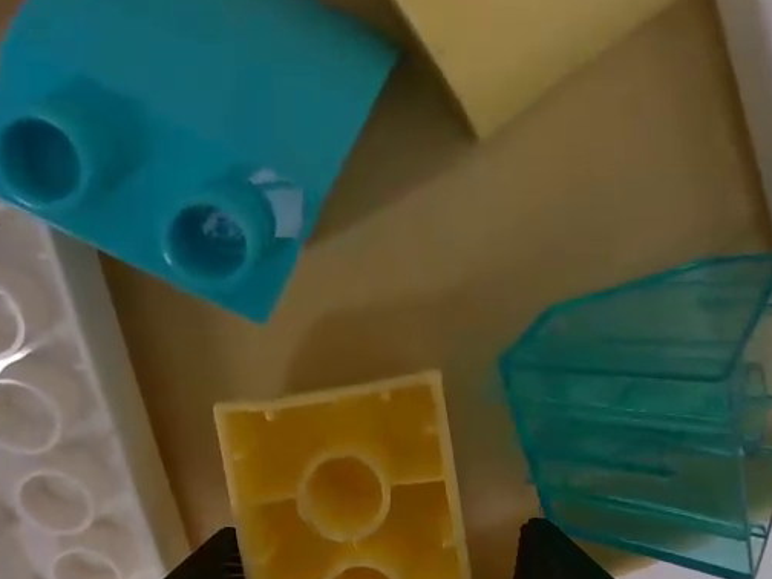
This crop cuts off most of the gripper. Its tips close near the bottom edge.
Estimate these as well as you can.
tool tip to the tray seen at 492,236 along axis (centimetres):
1.6
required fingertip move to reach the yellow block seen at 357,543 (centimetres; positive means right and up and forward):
-0.4, +1.3, -0.9
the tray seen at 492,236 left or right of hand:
right
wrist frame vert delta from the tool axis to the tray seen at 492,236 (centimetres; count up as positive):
+4.8
